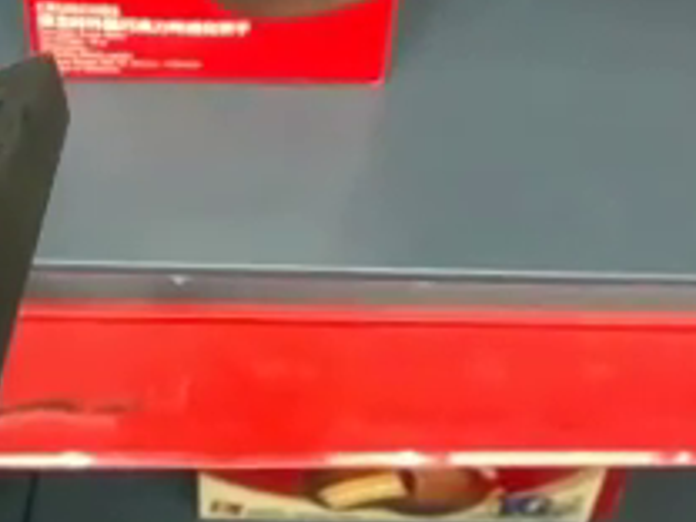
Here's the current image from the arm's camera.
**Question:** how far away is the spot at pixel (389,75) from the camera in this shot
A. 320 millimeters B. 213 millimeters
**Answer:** A. 320 millimeters

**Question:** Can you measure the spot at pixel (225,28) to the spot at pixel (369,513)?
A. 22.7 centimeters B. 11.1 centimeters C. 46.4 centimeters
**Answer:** C. 46.4 centimeters

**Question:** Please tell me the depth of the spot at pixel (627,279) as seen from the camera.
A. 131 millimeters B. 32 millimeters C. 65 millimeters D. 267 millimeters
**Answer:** D. 267 millimeters

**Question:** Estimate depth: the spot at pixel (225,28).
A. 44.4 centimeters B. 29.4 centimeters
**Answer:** B. 29.4 centimeters

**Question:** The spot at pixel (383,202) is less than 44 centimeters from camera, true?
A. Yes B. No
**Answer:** A. Yes

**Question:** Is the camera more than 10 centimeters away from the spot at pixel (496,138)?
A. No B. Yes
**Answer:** B. Yes

